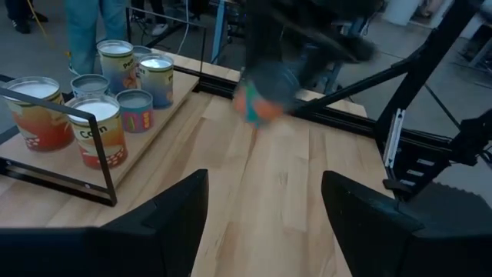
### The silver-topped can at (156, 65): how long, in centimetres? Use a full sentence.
The estimate for the length of the silver-topped can at (156, 65) is 11.0 centimeters.

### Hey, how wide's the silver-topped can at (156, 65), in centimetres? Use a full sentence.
The width across the silver-topped can at (156, 65) works out to 6.1 centimeters.

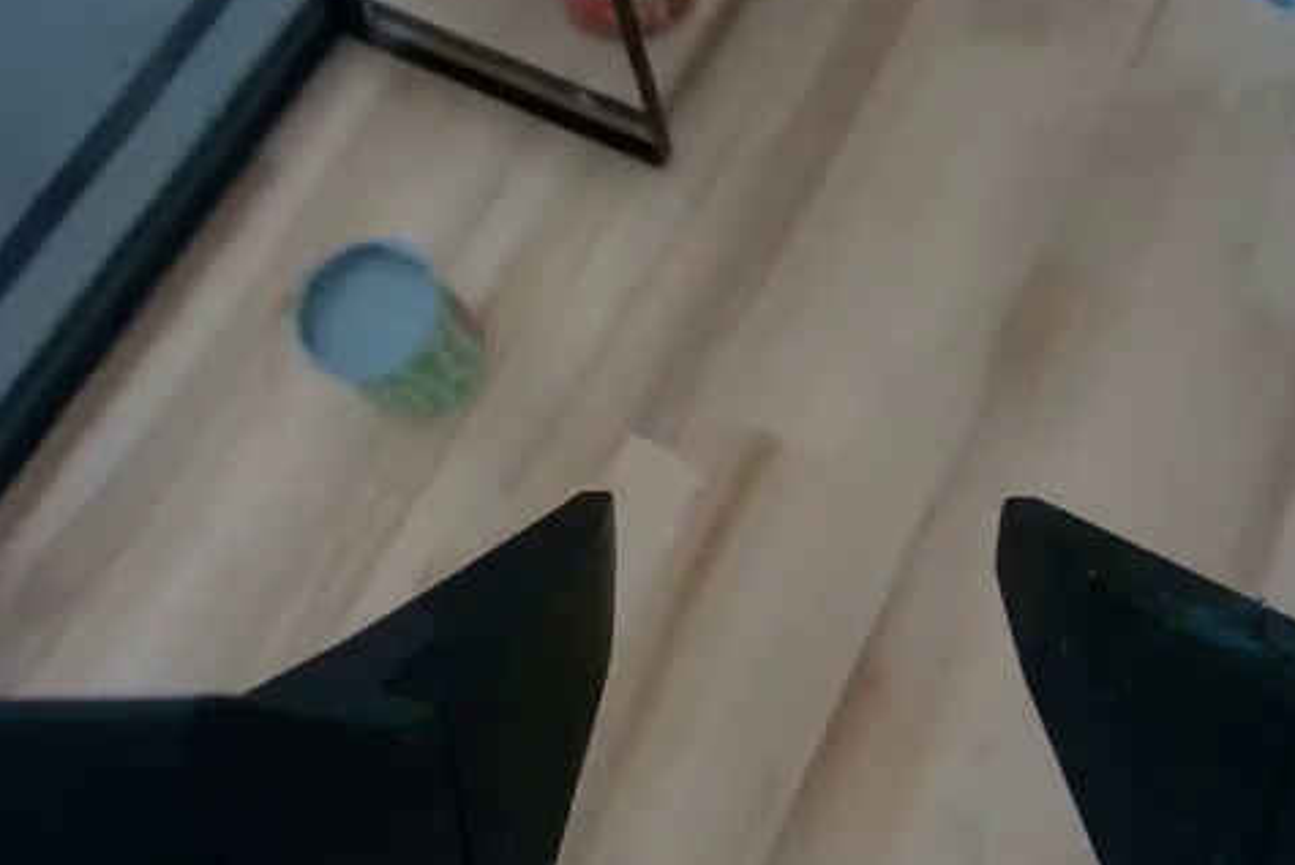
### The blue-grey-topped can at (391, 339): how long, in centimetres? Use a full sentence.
The estimate for the length of the blue-grey-topped can at (391, 339) is 8.5 centimeters.

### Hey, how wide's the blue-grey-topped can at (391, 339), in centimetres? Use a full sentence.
The width across the blue-grey-topped can at (391, 339) works out to 5.8 centimeters.

